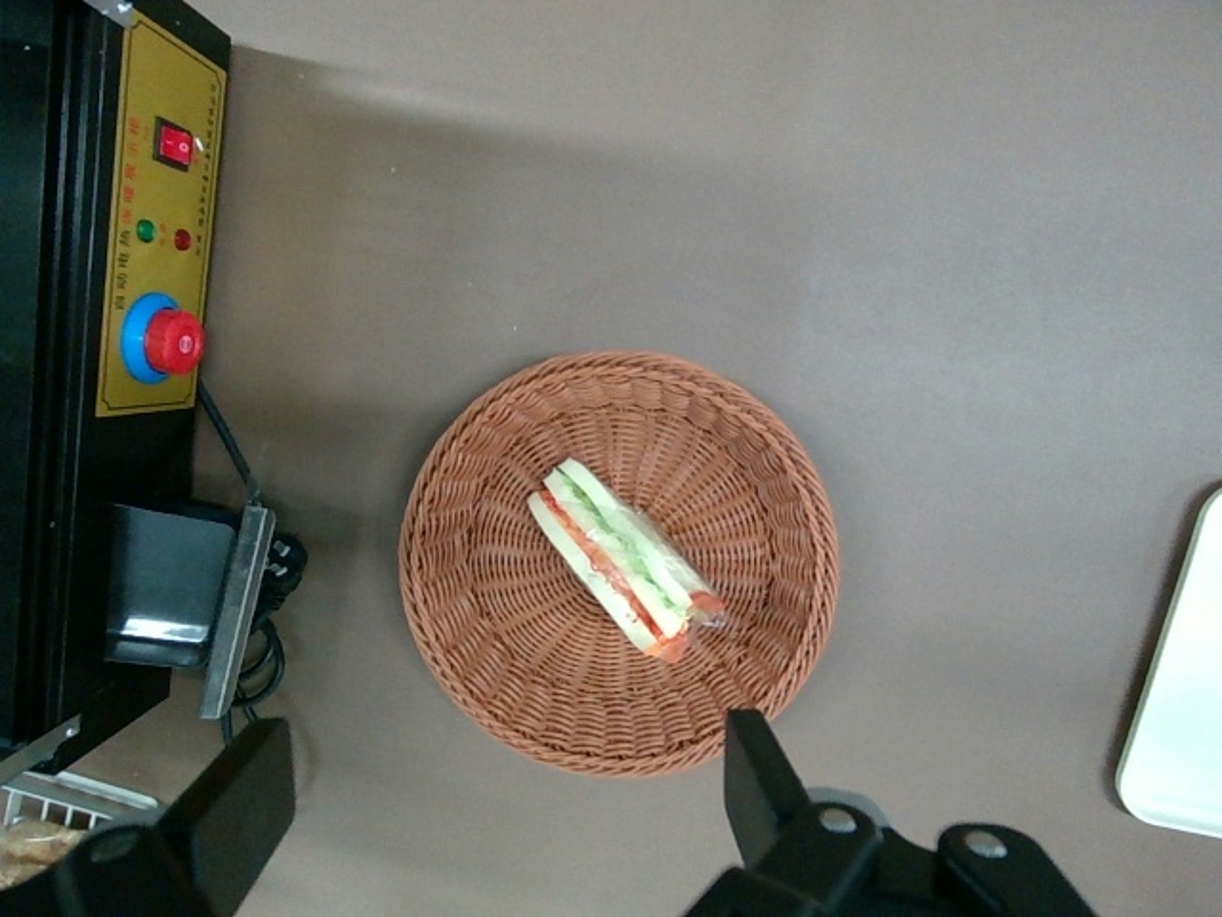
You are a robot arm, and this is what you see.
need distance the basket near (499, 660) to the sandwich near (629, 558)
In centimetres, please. About 16.3 centimetres
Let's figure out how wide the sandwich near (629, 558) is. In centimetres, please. About 5.6 centimetres
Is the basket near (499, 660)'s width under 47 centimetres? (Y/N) Y
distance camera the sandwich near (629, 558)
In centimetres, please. About 44.3 centimetres
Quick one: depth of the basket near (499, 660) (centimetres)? About 54.4 centimetres
